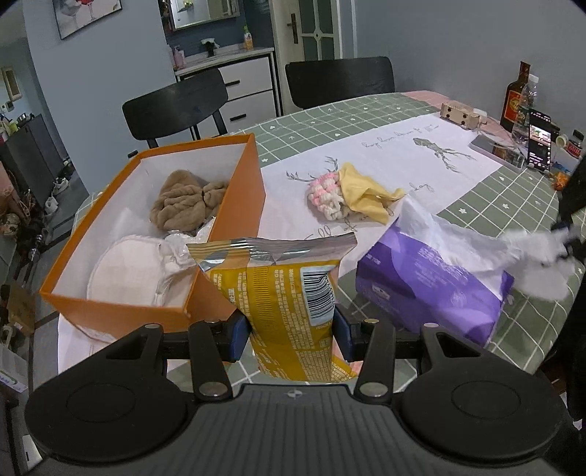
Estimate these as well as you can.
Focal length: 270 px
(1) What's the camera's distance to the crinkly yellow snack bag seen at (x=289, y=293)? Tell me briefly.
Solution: Around 112 mm.
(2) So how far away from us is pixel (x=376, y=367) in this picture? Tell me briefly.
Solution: 69 mm from the camera.
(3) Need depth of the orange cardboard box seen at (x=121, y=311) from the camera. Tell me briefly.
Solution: Close to 178 mm.
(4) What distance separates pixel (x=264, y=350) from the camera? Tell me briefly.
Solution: Maybe 132 mm.
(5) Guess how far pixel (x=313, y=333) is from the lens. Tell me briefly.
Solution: Around 121 mm.
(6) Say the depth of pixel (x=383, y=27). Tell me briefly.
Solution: 886 mm from the camera.
